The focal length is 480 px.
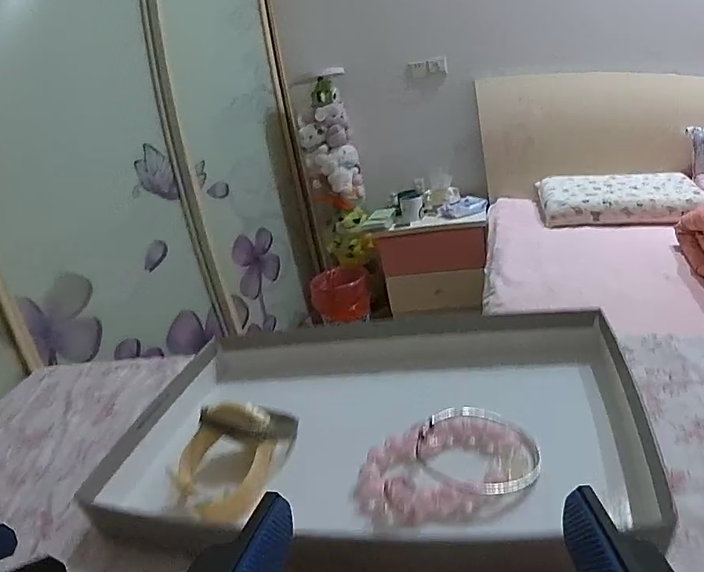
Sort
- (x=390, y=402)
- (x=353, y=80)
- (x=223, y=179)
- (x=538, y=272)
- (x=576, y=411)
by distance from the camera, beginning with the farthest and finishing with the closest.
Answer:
(x=353, y=80) > (x=223, y=179) > (x=538, y=272) > (x=390, y=402) > (x=576, y=411)

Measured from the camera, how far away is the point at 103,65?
1194 mm

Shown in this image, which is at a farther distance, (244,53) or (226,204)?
(244,53)

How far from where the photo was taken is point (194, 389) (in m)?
0.39

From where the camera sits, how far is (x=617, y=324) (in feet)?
3.07

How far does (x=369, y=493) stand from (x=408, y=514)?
0.03m

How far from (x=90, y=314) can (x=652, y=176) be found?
6.691 ft

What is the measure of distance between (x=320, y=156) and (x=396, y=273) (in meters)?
0.62

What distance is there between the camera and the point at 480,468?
238 millimetres

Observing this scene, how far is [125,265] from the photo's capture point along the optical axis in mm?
1288

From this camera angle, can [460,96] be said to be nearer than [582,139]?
No

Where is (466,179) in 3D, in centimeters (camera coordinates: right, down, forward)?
(50.3, -49.6, 212.4)

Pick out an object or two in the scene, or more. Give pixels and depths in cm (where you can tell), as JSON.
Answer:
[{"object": "pink bracelet", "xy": [407, 490]}, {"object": "tray", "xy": [647, 453], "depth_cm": 18.8}, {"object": "thin silver bangle", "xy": [496, 464]}, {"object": "yellow band", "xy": [230, 464]}, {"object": "nightstand", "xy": [430, 262], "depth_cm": 195.4}]

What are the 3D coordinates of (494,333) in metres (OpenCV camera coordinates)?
(0.105, 0.034, 0.346)

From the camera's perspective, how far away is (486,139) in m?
1.98

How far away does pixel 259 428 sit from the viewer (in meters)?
0.27

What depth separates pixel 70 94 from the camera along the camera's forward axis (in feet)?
3.56

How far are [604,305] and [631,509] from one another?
0.96 m
